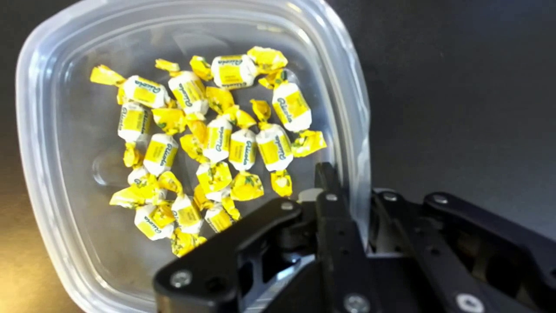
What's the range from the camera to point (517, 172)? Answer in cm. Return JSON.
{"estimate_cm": 25.2}
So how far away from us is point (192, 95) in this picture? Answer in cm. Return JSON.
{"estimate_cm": 20.1}
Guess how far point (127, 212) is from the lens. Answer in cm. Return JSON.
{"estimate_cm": 22.7}
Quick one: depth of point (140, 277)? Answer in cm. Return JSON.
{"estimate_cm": 22.8}
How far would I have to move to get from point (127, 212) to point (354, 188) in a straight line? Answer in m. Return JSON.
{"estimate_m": 0.164}
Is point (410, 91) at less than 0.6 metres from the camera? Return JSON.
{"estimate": true}
